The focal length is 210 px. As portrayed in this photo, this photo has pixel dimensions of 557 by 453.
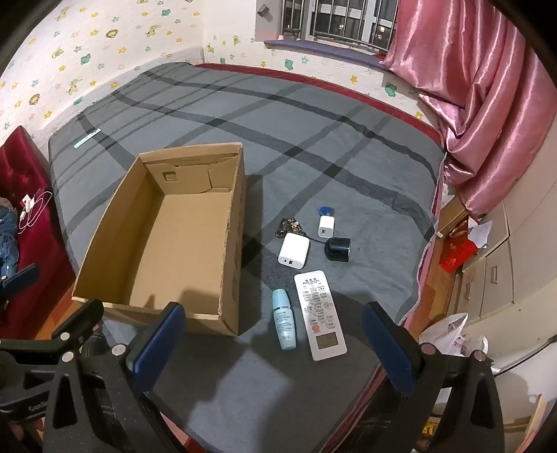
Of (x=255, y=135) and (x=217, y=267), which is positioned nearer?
(x=217, y=267)

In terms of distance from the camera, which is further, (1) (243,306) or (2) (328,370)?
(1) (243,306)

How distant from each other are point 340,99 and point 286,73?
0.719 meters

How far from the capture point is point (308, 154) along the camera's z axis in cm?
52.5

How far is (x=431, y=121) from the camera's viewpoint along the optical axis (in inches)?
32.33

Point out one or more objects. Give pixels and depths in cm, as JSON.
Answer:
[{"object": "bed", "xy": [313, 146], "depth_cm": 54.6}, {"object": "big charger", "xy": [294, 249], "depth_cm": 34.9}, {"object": "bottle", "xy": [284, 319], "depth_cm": 27.6}, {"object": "remote", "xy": [320, 314], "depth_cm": 28.3}]

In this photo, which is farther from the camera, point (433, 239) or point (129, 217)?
point (433, 239)

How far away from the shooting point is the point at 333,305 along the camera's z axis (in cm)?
29.1

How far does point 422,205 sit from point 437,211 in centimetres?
15.0

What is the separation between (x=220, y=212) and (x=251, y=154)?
0.205 meters

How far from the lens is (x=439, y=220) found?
1081 millimetres

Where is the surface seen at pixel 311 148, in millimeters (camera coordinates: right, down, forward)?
(99, -250, 540)

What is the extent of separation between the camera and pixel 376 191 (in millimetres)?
452

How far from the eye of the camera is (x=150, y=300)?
304mm

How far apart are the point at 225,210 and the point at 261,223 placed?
7.8 cm

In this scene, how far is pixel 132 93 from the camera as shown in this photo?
916mm

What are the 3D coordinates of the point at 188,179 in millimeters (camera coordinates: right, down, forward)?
(-176, -126, 399)

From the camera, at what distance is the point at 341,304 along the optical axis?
303 millimetres
